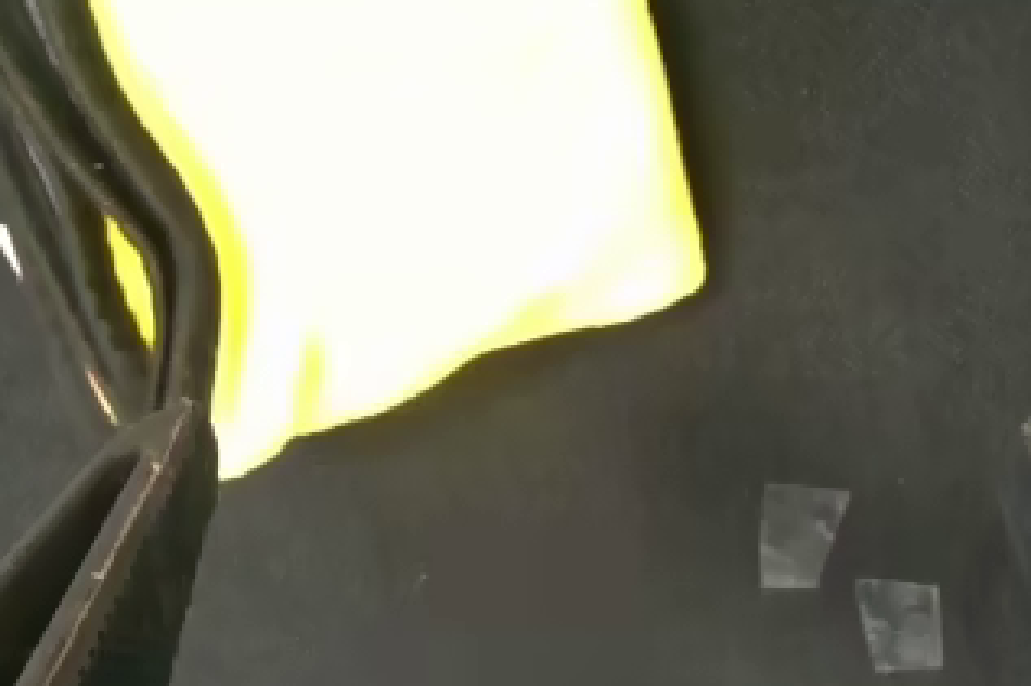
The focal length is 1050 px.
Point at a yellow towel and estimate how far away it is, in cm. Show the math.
Pixel: (404, 167)
Opposite edges: (185, 184), (658, 53)
Apparent size = sqrt((658 - 185)**2 + (184 - 53)**2) = 491 px
Real size ~ 9.9 cm
Depth = focal length * real size / apparent size = 1050 * 9.9 / 491 = 21.2 cm
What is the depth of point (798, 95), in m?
0.241
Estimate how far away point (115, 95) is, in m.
0.207
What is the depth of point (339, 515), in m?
0.285
